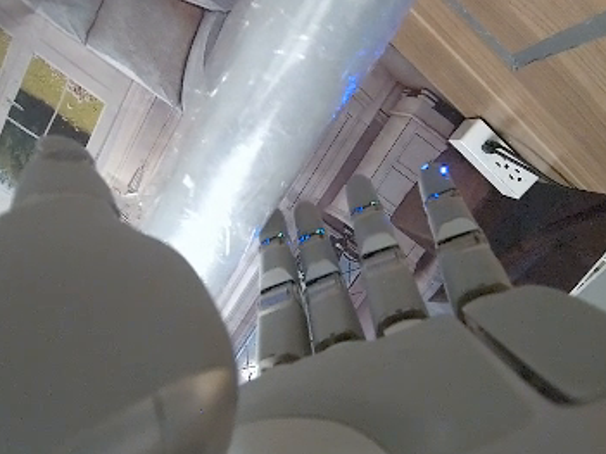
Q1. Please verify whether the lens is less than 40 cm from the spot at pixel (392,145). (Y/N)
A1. N

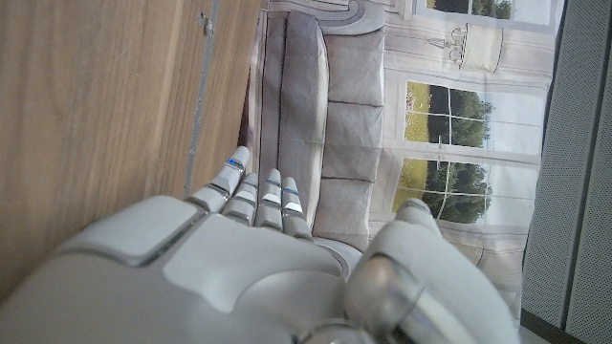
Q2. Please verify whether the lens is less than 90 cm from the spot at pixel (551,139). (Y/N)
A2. N

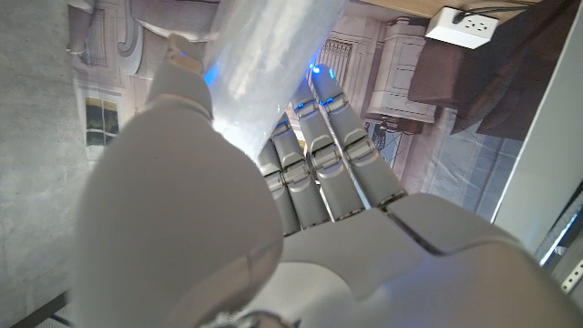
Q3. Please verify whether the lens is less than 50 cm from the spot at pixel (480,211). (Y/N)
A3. N

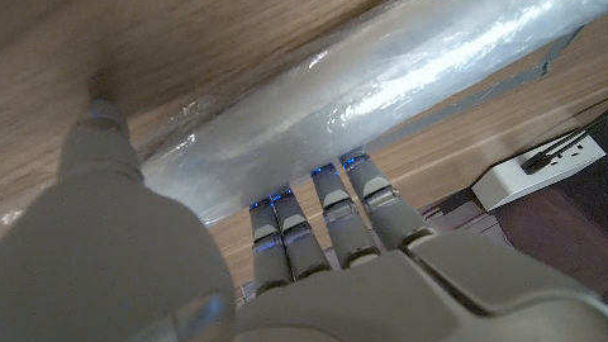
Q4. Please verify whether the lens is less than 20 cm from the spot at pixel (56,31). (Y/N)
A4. Y

